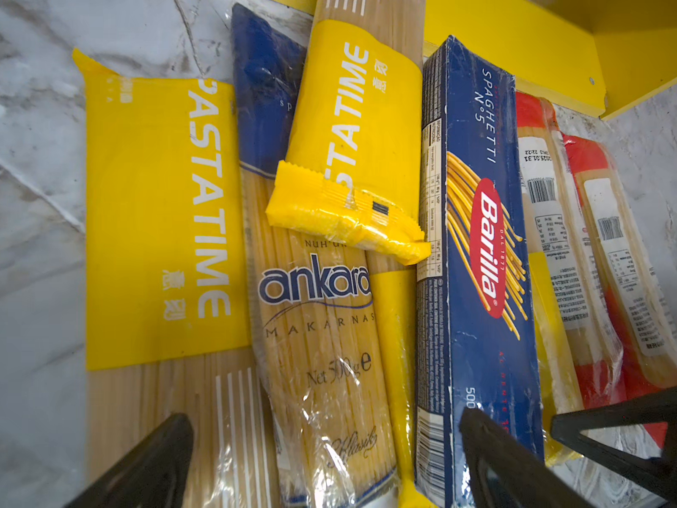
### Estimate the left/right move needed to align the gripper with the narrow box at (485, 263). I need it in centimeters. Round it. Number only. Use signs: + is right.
+10

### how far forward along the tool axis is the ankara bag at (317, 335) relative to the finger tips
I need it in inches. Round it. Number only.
2

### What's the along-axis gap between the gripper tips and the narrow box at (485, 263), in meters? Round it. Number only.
0.09

